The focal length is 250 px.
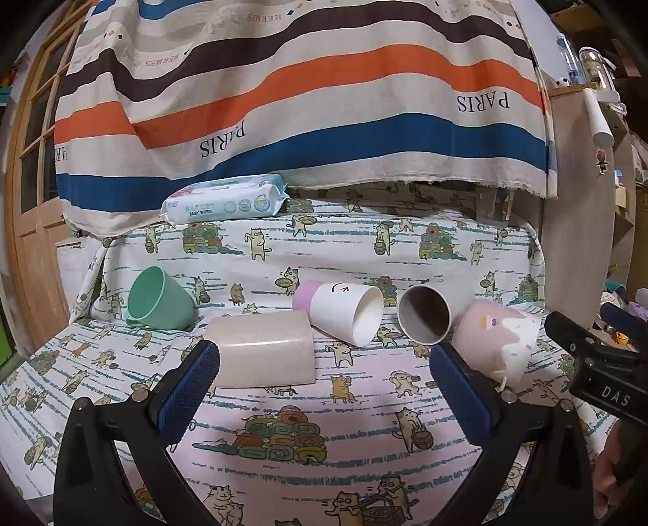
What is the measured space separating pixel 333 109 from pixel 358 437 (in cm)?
44.8

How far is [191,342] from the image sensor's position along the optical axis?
296 millimetres

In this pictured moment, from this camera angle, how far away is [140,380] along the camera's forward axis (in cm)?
21.1

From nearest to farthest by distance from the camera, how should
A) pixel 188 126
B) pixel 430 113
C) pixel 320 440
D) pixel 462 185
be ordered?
1. pixel 320 440
2. pixel 430 113
3. pixel 188 126
4. pixel 462 185

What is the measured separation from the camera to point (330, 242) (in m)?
0.381

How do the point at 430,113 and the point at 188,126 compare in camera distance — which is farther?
the point at 188,126

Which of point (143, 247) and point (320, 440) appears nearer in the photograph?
point (320, 440)

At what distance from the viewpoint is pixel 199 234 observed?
0.365 m

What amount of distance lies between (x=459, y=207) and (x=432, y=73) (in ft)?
1.058

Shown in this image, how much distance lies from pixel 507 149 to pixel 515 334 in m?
0.324

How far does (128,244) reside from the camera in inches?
13.80

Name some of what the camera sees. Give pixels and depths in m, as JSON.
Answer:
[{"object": "green cup", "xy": [160, 302], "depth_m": 0.292}, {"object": "beige squarish cup", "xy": [263, 350], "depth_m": 0.212}, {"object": "hanging striped cloth", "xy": [304, 93], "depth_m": 0.348}, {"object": "grey cup", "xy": [429, 316], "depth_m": 0.344}, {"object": "pink-and-white mug", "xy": [498, 340], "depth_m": 0.193}]

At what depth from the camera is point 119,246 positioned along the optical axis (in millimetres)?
341

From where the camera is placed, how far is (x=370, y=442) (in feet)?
0.546

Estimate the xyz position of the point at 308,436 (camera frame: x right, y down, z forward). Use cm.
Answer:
(-1.2, 13.8, 17.5)

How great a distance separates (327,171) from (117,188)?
15.09 inches

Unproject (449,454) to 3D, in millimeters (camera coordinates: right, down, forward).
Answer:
(103, 150, 141)

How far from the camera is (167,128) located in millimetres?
337
